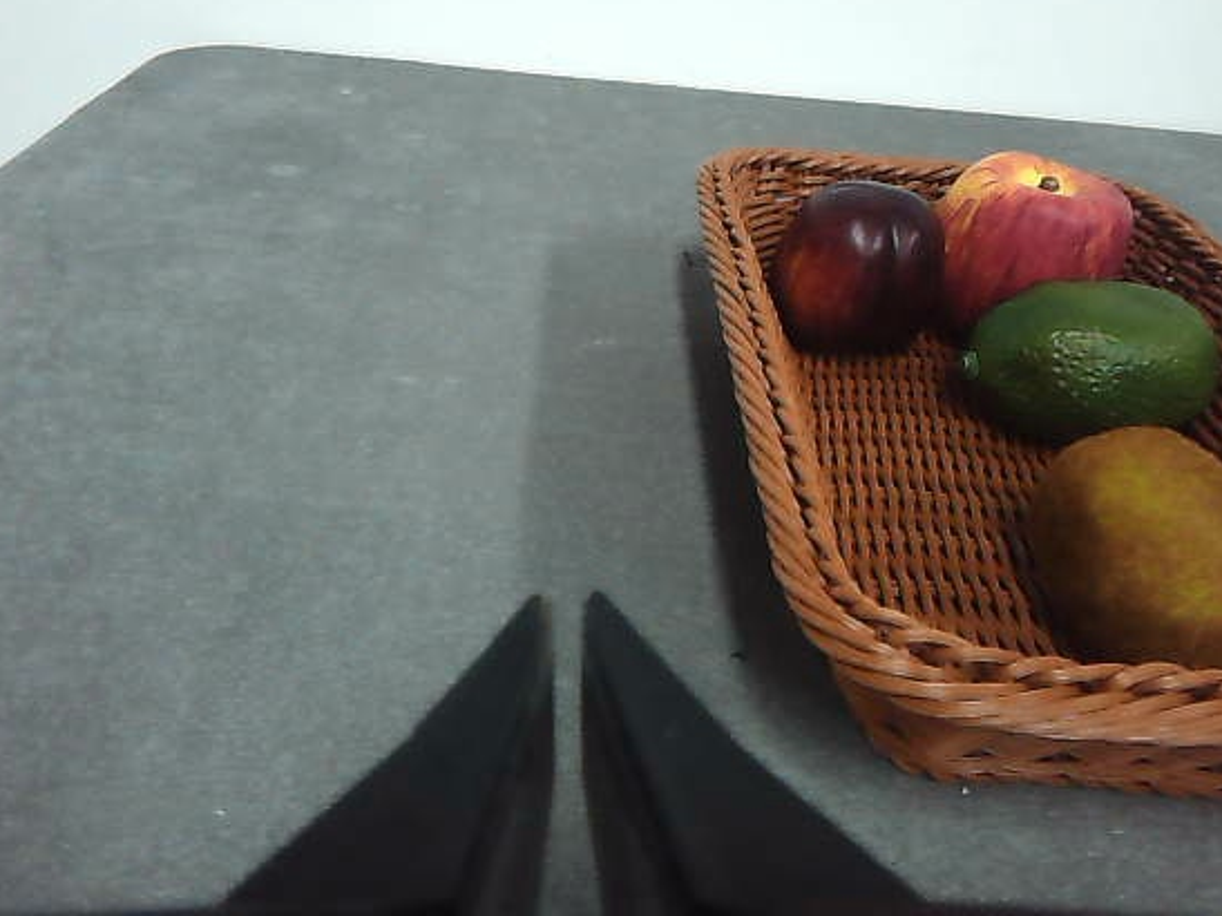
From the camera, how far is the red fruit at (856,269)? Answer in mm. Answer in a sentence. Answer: Seen from the camera, the red fruit at (856,269) lies at a depth of 363 millimeters.
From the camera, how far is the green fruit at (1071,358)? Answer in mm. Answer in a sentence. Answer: Seen from the camera, the green fruit at (1071,358) lies at a depth of 326 millimeters.
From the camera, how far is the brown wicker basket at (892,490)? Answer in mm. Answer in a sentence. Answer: Seen from the camera, the brown wicker basket at (892,490) lies at a depth of 324 millimeters.
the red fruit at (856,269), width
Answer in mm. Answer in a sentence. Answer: To fit around the red fruit at (856,269), the fingers should spread 60 millimeters.
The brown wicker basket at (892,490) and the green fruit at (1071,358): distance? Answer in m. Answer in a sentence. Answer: The direct distance between the brown wicker basket at (892,490) and the green fruit at (1071,358) works out to 0.071 meters.
